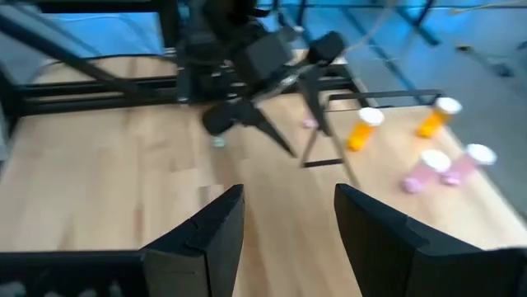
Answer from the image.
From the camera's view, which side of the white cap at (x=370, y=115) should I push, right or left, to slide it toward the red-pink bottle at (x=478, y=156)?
left
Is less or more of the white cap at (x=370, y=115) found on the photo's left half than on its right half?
less
